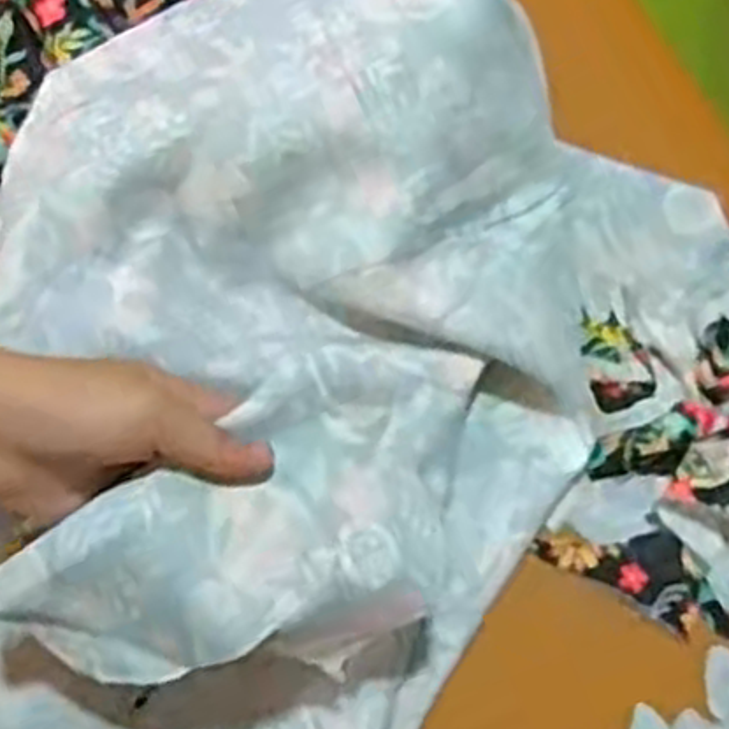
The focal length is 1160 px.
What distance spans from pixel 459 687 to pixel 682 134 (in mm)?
528

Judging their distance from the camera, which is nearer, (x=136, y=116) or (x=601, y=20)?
(x=136, y=116)

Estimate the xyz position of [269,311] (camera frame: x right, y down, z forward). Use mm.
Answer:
(-46, -25, 552)

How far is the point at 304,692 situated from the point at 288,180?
0.753 ft

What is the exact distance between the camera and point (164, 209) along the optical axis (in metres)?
0.526

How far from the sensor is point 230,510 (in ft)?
1.401

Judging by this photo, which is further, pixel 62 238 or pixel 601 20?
pixel 601 20

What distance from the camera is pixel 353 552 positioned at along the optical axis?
0.434 m

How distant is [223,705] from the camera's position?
1.676ft

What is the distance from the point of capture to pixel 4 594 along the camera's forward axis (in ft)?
1.370

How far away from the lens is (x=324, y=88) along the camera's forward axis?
505 mm

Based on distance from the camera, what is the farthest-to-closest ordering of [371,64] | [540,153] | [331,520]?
[540,153]
[371,64]
[331,520]

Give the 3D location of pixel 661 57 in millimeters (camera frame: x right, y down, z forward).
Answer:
(212, -224, 891)

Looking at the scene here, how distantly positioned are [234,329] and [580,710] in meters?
0.237

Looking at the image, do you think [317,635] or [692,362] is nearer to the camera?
[317,635]

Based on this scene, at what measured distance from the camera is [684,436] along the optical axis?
55.9 centimetres

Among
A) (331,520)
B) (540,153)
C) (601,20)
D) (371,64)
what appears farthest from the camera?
(601,20)

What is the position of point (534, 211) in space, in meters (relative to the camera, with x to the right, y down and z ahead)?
(0.076, -0.070, 0.552)

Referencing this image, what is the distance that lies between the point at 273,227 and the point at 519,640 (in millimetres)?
225

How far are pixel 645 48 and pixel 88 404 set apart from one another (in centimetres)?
61.9

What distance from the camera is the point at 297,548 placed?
42.9 centimetres

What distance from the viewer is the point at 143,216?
1.716 ft

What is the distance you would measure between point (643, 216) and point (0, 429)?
347mm
